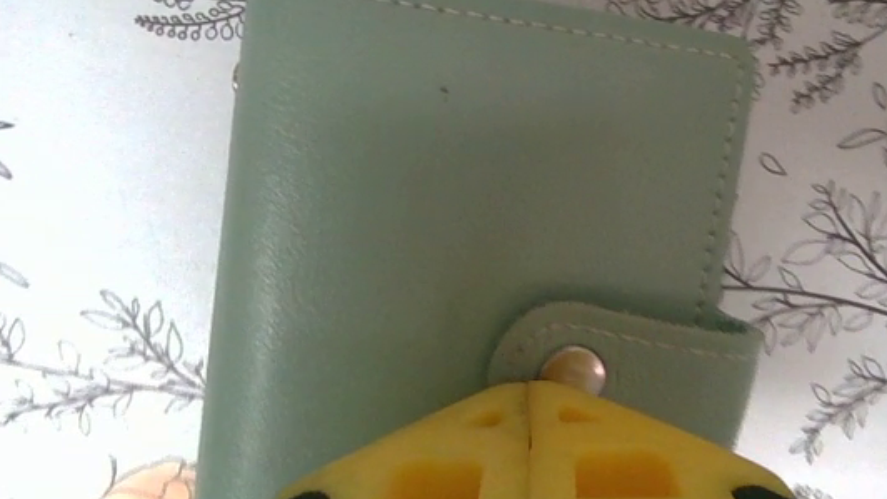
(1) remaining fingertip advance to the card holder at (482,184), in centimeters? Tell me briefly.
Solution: The card holder is 1.5 centimeters ahead.
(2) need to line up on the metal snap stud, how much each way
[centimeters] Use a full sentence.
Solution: The move is 0.6 centimeters to the right and 0.4 centimeters up.
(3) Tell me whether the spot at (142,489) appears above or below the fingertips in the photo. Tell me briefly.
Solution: The spot at (142,489) appears below the fingertips in the photo.
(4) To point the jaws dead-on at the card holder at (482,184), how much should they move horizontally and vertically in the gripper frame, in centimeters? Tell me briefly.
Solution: Shift 0.6 centimeters to the left and 3.0 centimeters up.
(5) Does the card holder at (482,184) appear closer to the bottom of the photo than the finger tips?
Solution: No.
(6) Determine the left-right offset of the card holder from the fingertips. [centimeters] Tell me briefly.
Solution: Roughly 0.6 centimeters to the left for the card holder.
